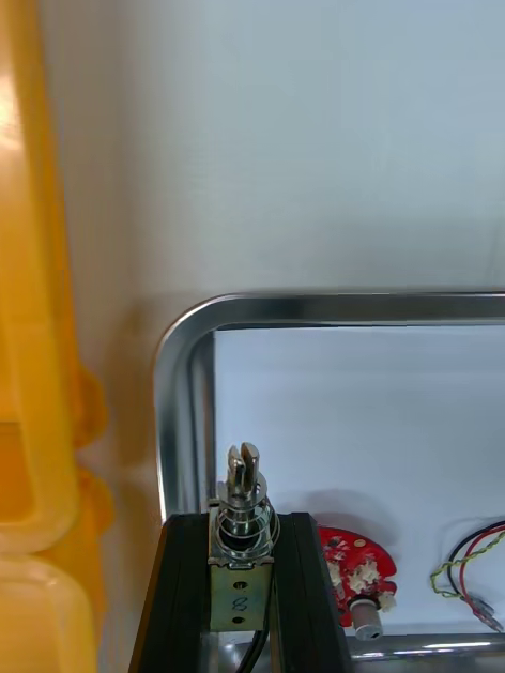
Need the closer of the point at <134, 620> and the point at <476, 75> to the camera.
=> the point at <476, 75>
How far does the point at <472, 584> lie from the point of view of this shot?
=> about 26.5 centimetres
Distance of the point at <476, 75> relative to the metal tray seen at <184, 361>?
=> about 17.4 centimetres
